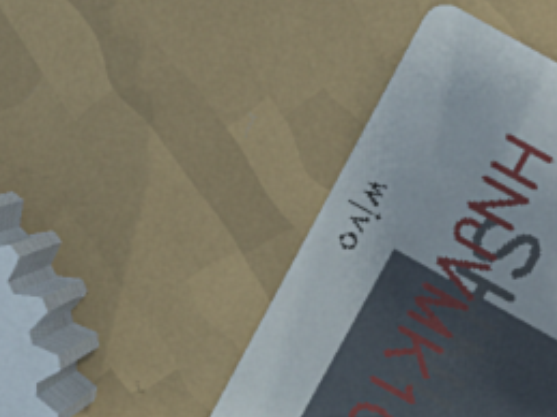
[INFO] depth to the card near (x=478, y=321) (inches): 6.1
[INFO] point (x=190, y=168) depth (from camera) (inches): 6.4
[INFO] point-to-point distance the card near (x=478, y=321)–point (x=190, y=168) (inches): 1.8
